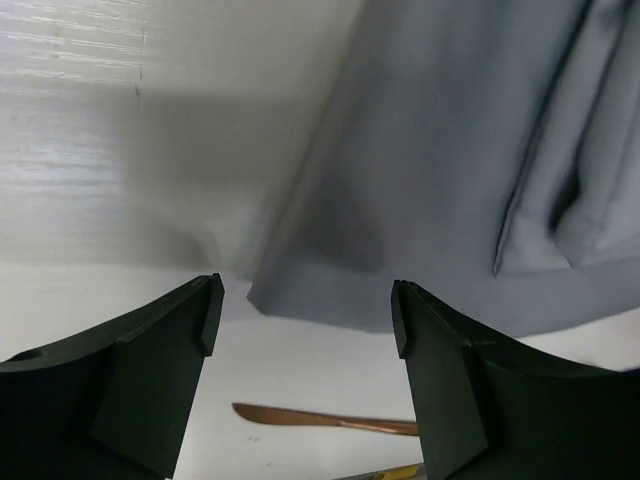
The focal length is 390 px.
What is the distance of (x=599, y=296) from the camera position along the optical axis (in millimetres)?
216

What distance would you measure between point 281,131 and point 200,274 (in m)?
0.066

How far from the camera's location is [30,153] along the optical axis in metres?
0.114

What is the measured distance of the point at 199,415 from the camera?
0.215 metres

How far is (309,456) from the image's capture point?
0.278 meters

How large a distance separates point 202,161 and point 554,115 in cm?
12.6

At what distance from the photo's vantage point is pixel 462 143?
14.0cm

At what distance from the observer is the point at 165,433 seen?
106 mm

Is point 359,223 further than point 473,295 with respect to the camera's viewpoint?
No

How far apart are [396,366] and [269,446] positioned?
0.331ft

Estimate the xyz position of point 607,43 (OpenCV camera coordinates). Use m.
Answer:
(0.096, -0.067, 0.130)

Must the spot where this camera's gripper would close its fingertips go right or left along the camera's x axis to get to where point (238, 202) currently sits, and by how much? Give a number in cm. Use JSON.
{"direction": "left", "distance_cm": 2.3}

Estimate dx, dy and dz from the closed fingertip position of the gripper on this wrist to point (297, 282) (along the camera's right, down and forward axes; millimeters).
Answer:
(-3, -1, 5)

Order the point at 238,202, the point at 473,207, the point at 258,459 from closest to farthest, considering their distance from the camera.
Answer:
1. the point at 238,202
2. the point at 473,207
3. the point at 258,459

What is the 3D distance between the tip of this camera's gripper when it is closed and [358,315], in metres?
0.037

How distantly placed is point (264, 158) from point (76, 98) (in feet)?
0.183

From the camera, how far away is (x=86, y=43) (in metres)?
0.101

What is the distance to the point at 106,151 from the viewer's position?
0.119 metres

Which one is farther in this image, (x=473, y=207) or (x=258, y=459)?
(x=258, y=459)

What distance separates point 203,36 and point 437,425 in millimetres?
121

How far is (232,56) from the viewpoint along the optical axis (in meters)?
0.111

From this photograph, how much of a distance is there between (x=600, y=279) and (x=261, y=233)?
0.183 meters

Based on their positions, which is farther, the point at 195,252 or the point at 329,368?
the point at 329,368

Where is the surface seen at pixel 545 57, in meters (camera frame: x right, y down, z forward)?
(0.075, -0.062, 0.129)

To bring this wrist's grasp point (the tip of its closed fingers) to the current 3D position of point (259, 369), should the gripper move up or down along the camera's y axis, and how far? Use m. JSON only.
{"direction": "down", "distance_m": 0.049}

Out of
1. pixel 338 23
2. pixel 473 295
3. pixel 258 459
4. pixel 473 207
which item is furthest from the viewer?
pixel 258 459

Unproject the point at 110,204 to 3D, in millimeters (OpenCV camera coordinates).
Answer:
(-69, -13, 129)
